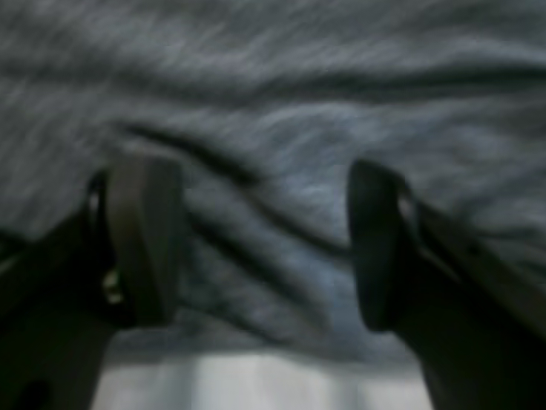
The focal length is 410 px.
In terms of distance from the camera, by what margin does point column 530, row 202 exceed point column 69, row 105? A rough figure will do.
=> 3 cm.
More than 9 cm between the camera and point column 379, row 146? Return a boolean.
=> True
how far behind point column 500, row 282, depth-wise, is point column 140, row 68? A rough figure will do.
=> 8 cm.
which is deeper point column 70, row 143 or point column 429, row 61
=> Point column 429, row 61.
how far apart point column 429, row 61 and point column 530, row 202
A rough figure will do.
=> 7 cm.
